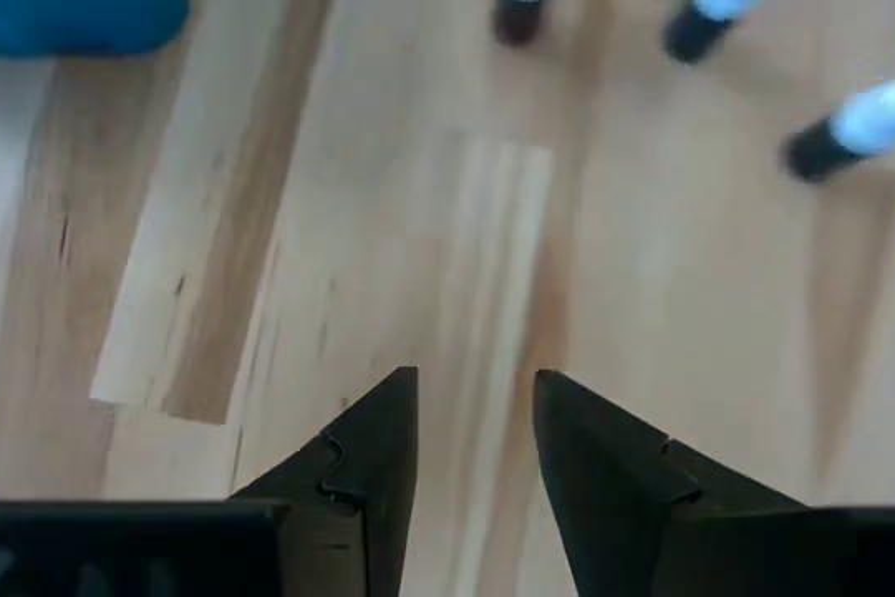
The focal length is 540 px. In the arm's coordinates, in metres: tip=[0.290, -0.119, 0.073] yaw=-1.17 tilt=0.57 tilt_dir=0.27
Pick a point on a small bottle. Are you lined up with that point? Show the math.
Small bottle: pixel (887, 110)
Where the gripper would land: (450, 407)
Gap right in the picture ≈ 0.124 m
Gap up in the picture ≈ 0.083 m
Picture right, in the arm's axes = (cos(yaw), sin(yaw)) = (cos(-1.17), sin(-1.17)) = (0.390, -0.921)
Picture up, in the arm's axes = (-sin(yaw), cos(yaw)) = (0.921, 0.390)
Move = gap right × picture right + gap up × picture up = 0.124 × (0.390, -0.921) + 0.083 × (0.921, 0.390) = (0.125, -0.082) m
Target = tip + move = (0.290, -0.119) + (0.125, -0.082) = (0.415, -0.201) m
Distance to move = √(0.125² + (-0.082)²) = 0.149 m
Lined up (within 0.02 m)? 0.149 ≥ 0.02, so no
